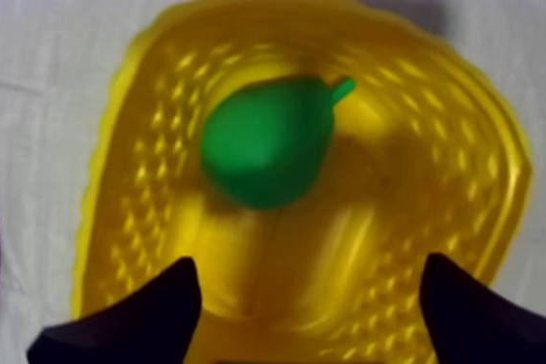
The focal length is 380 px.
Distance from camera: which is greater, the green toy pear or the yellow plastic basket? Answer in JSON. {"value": "yellow plastic basket"}
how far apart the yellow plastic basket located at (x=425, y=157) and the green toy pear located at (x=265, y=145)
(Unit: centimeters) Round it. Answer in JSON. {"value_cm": 10}
